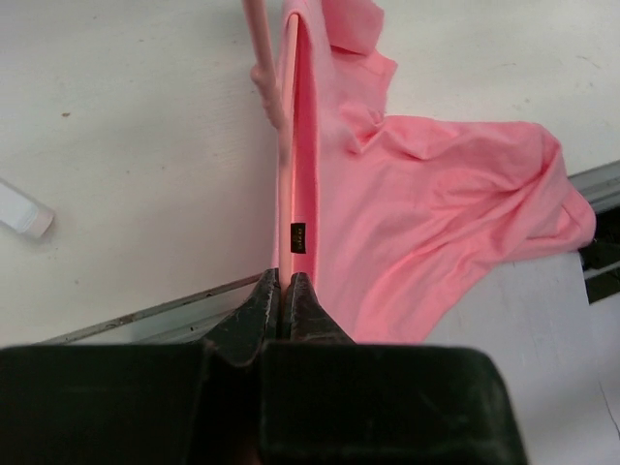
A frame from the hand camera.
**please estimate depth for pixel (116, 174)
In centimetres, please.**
About 38.2 centimeters

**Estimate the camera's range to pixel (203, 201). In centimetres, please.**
About 39.8 centimeters

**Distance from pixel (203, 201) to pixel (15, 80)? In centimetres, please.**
About 21.2 centimeters

